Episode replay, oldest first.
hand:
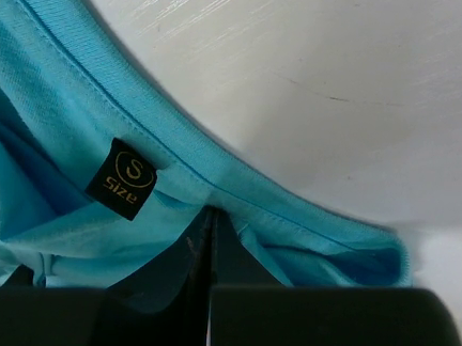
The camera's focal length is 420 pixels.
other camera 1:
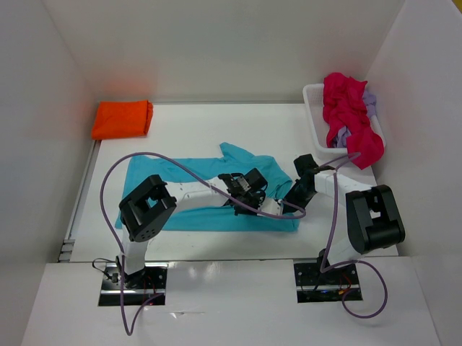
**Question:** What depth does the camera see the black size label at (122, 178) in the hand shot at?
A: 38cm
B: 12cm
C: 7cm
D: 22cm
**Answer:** B

